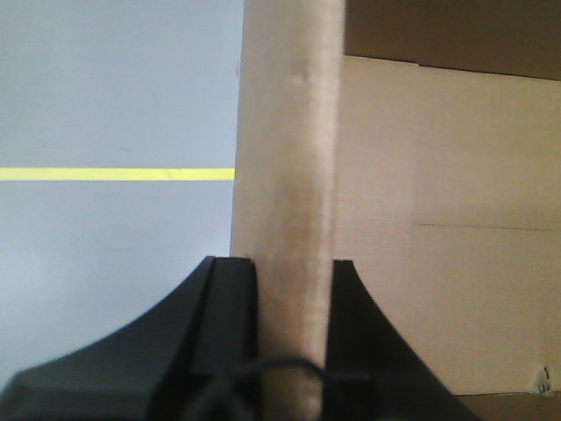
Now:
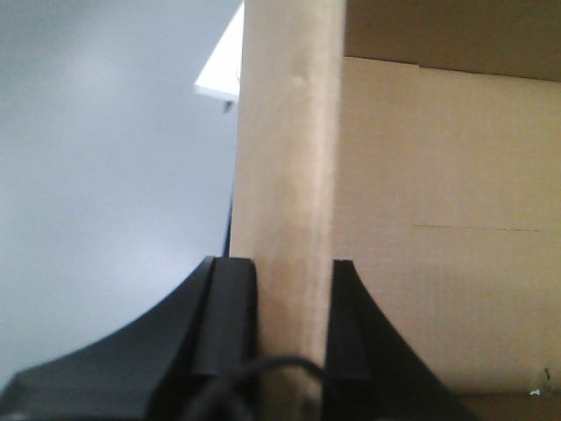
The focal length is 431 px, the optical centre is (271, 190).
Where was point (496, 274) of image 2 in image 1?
[493, 273]
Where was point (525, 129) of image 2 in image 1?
[522, 128]
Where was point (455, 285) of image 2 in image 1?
[452, 283]
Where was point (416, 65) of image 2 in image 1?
[416, 64]
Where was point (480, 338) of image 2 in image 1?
[478, 336]
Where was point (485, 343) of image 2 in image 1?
[482, 340]
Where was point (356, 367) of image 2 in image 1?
on the gripper
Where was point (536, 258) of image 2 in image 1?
[532, 256]
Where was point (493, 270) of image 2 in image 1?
[490, 268]
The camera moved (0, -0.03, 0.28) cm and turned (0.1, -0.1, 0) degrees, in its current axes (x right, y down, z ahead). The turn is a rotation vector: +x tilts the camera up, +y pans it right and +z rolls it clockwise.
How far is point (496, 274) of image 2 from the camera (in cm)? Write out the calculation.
Same point in image 1: (493, 273)
Lens distortion: small
Corrected for the turn = (493, 273) rotated by (-0.1, 0.1, 0) degrees = (494, 274)
Disparity in x = 494 - 496 = -2 px, too small to triangulate
Depth by eye ≈ 34.0 cm
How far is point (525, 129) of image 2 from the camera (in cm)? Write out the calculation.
Same point in image 1: (522, 128)
Lens distortion: small
Corrected for the turn = (522, 128) rotated by (-0.1, 0.1, 0) degrees = (523, 129)
Disparity in x = 523 - 525 = -2 px, too small to triangulate
Depth by eye ≈ 37.4 cm
